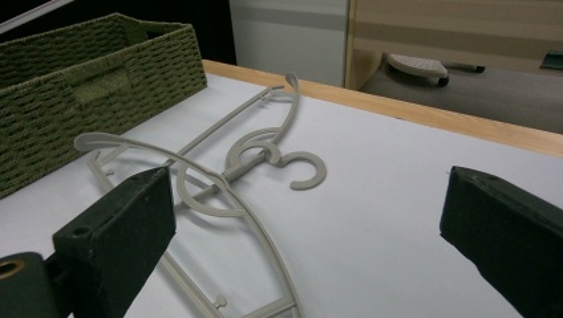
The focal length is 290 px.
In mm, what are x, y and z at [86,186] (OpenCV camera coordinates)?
(-257, 36, 380)

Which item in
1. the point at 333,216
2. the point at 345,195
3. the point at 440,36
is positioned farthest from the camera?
the point at 440,36

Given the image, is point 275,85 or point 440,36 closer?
point 275,85

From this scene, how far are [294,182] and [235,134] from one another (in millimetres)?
143

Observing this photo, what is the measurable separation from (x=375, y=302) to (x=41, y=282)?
243 mm

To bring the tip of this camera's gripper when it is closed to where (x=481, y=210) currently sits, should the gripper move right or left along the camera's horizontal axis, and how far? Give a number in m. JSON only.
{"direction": "right", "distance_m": 0.043}

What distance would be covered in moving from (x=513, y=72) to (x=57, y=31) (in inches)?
87.66

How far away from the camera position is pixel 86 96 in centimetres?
41.3

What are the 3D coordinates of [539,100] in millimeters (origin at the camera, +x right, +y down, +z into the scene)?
(1358, -309, 1505)

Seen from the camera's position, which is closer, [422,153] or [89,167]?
[422,153]

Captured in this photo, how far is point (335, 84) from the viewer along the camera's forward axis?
5.270 ft

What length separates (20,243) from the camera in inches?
12.39

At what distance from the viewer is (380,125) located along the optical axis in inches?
16.96

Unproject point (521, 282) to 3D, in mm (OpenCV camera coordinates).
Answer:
(55, 29, 66)

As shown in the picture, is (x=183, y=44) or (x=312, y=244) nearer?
(x=312, y=244)

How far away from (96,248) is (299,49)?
166.3 cm

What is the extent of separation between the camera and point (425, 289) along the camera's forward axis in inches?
9.56

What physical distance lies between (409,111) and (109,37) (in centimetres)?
64.3

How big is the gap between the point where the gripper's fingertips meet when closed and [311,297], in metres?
0.175

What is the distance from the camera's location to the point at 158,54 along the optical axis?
18.96 inches

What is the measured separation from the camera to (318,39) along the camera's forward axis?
1509 mm

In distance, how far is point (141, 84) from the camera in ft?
1.550

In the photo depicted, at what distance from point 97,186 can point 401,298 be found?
1.240 ft

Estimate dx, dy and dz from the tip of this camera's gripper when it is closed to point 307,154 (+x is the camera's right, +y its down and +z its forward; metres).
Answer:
(0.026, -0.012, 0.273)

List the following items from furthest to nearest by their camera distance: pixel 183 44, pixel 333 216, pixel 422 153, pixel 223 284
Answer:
1. pixel 183 44
2. pixel 422 153
3. pixel 333 216
4. pixel 223 284

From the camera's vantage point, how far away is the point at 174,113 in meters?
0.513

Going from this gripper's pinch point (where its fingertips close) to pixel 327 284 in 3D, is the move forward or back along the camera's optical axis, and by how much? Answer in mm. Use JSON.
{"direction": "forward", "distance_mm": 141}
